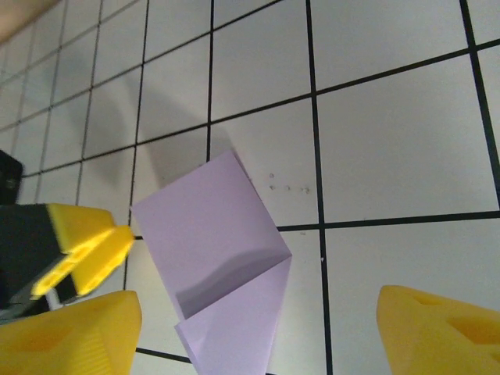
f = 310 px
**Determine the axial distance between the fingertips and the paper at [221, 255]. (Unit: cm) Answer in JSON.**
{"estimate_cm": 12.7}

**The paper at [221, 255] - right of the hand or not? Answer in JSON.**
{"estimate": false}

